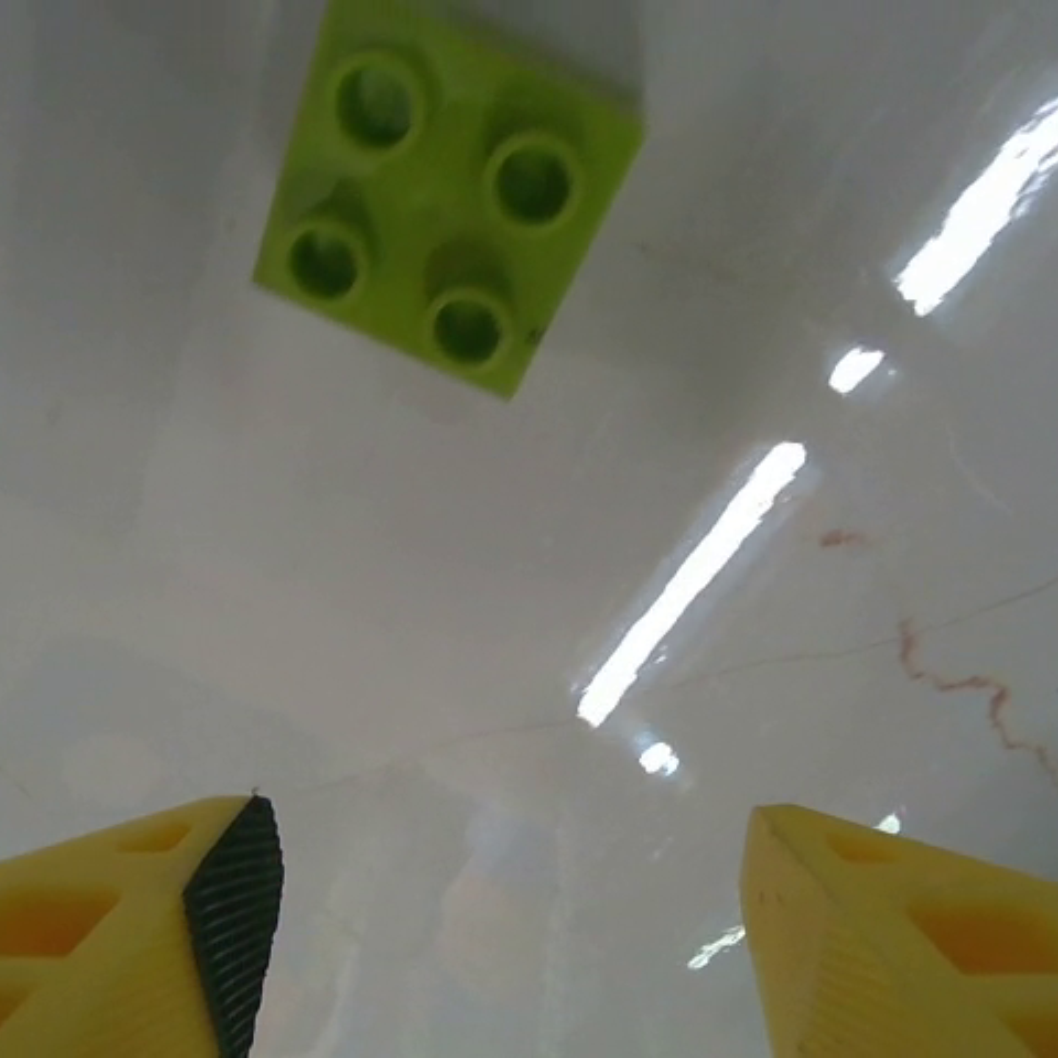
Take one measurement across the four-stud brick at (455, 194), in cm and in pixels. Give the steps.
True size ≈ 3.1 cm
Endpoints: (295, 120), (583, 253)
Size in the image = √((583 - 295)² + (253 - 120)²) = 317 px
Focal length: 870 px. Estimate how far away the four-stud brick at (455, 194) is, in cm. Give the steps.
Depth = focal length × true size / size in the image = 870 × 3.1 / 317 = 8.5 cm
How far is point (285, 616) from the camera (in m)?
0.146
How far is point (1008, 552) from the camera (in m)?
0.120
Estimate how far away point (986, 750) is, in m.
0.142
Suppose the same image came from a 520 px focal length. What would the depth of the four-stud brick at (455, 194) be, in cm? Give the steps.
Depth = focal length × true size / size in the image = 520 × 3.1 / 317 = 5.1 cm
